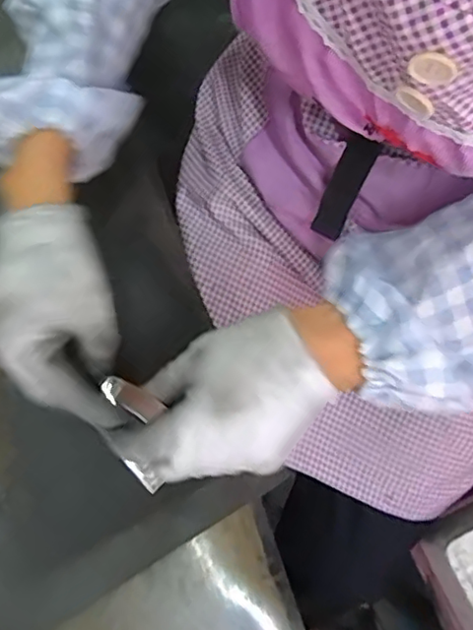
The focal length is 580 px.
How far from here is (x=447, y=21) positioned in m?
0.218

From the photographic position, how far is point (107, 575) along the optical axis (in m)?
0.419

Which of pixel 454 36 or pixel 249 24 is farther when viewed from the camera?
pixel 249 24

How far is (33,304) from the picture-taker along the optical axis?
0.318 m

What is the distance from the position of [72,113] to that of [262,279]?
241 mm

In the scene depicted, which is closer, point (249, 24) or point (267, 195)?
point (249, 24)

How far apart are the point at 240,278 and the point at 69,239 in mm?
223

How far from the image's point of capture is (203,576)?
16.95 inches

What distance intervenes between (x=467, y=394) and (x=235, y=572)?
0.669 ft

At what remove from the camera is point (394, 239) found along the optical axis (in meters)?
0.378

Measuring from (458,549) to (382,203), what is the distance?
332 mm

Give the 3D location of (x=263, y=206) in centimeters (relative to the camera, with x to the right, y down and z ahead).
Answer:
(2.4, -9.9, 51.8)

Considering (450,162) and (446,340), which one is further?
(446,340)

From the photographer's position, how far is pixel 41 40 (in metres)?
0.363

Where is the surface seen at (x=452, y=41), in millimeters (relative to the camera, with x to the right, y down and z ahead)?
(84, -107, 222)

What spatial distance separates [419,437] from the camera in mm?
570

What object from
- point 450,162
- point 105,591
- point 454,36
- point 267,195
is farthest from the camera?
point 267,195

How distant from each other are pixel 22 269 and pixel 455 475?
444 mm

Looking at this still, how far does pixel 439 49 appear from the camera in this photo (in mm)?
226

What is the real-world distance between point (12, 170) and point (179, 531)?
271mm

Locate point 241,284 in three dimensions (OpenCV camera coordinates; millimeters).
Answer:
(4, -29, 525)

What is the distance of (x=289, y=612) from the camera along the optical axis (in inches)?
17.05

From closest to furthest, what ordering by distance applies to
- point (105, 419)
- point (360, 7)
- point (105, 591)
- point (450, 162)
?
point (360, 7) < point (450, 162) < point (105, 419) < point (105, 591)
